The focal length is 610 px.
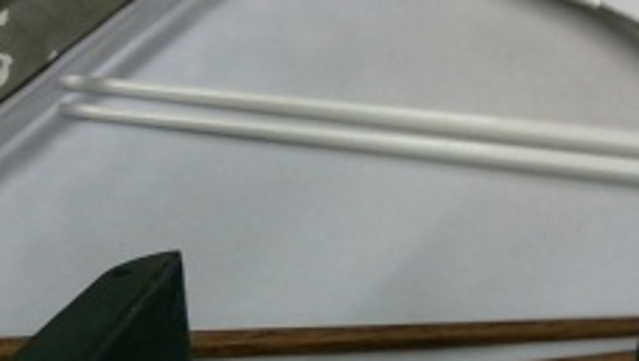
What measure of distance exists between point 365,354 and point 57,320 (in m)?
0.104

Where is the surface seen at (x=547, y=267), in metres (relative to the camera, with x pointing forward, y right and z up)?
(0.175, 0.068, -0.026)

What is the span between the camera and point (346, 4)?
226 mm

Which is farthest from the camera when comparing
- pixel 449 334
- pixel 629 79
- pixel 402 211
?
pixel 629 79

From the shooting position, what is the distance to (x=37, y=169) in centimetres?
19.8

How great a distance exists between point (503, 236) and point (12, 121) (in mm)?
160

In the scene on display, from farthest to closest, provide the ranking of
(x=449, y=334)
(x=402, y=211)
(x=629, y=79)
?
(x=629, y=79) > (x=402, y=211) > (x=449, y=334)

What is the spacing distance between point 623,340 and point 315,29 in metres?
0.144

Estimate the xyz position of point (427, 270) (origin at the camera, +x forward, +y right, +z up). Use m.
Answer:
(0.176, 0.032, -0.027)

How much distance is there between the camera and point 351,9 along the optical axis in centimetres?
22.5

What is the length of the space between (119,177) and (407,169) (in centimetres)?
9.0

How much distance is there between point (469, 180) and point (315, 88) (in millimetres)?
60

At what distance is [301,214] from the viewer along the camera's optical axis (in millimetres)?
187

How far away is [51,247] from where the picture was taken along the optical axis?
0.185m

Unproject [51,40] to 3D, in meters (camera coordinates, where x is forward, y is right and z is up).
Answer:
(0.207, -0.085, 0.044)

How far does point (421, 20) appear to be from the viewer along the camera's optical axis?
221 mm

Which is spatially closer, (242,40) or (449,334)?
(449,334)

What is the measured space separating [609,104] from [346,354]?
12.2 centimetres

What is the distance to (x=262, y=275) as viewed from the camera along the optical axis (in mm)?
178

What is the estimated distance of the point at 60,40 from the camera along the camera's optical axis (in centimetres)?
20.9

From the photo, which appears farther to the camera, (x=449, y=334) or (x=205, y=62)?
(x=205, y=62)

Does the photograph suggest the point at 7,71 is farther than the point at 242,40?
No

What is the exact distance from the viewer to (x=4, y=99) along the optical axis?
204 millimetres
